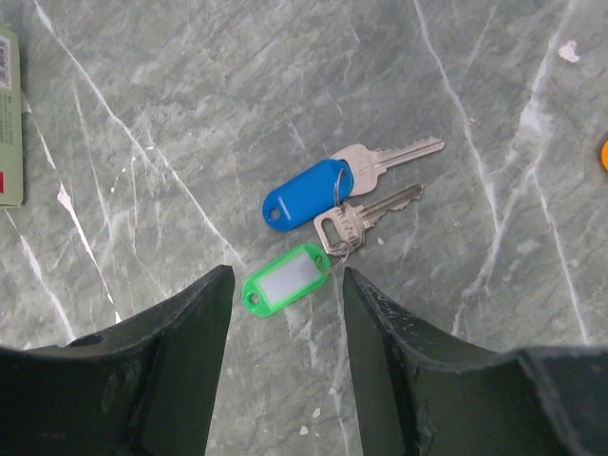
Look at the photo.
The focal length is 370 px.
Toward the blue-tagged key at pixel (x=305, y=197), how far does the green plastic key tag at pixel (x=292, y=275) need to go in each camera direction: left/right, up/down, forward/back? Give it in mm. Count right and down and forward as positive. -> [+6, -38, -3]
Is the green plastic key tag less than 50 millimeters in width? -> Yes
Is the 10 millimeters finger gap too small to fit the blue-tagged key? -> Yes
